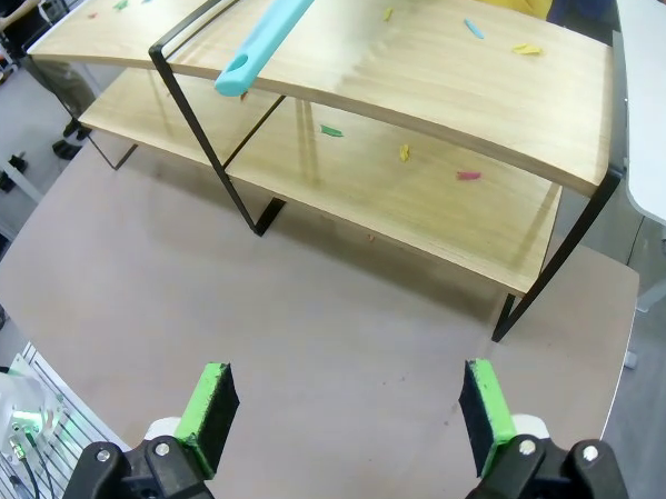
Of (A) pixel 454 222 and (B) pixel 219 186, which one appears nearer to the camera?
(A) pixel 454 222

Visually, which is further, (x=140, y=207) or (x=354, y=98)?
(x=140, y=207)

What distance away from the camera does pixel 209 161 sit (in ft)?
1.712

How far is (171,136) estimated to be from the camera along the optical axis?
563 millimetres

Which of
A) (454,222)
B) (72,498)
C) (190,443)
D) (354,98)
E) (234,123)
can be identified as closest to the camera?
(72,498)

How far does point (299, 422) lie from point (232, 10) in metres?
0.510

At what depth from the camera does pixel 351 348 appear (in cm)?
53.8

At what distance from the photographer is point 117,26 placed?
0.435 metres

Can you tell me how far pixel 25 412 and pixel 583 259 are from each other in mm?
1103

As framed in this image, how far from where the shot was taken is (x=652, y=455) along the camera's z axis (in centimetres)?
97.4

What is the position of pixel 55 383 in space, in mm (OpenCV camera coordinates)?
(-636, 303, 728)

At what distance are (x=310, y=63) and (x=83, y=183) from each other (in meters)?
0.727

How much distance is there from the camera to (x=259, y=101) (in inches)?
22.28

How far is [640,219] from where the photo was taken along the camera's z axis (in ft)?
4.498

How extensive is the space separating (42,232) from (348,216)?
0.733m

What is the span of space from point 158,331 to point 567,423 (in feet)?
2.030

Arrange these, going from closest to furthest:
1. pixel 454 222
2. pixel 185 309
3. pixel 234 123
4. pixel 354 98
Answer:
1. pixel 354 98
2. pixel 454 222
3. pixel 234 123
4. pixel 185 309

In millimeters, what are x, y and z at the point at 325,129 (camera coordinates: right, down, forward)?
(-11, -158, 513)

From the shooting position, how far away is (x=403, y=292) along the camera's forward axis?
22.18 inches

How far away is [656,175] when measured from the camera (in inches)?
23.49

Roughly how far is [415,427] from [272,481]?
0.661ft

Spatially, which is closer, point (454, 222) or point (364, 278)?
point (454, 222)

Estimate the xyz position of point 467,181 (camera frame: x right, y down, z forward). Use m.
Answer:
(0.155, -0.079, 0.443)
